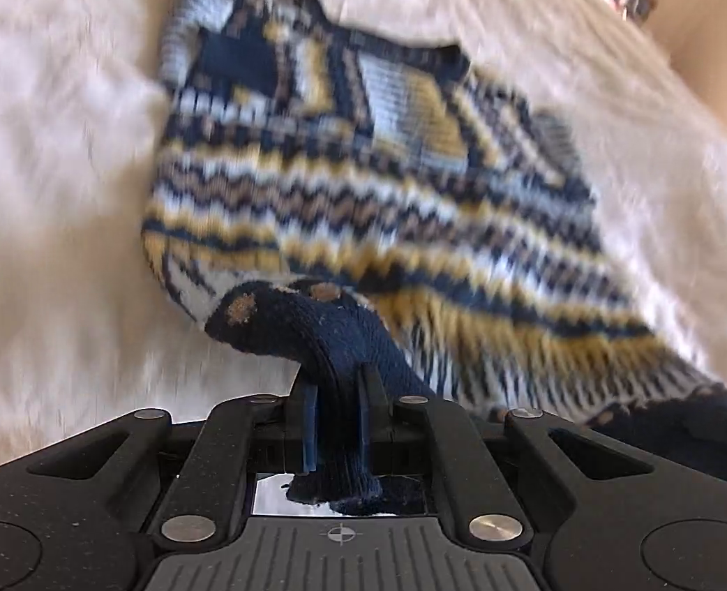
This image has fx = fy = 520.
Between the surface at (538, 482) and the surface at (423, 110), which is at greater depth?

the surface at (423, 110)

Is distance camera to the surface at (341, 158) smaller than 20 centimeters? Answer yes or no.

no

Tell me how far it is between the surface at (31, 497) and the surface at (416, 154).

about 36.7 centimeters

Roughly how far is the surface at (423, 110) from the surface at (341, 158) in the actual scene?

about 12.3 centimeters

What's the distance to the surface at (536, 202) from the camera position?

about 43.3 centimeters

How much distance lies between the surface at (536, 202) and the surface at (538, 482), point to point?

about 39.2 centimeters

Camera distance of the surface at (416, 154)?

about 38.9 centimeters

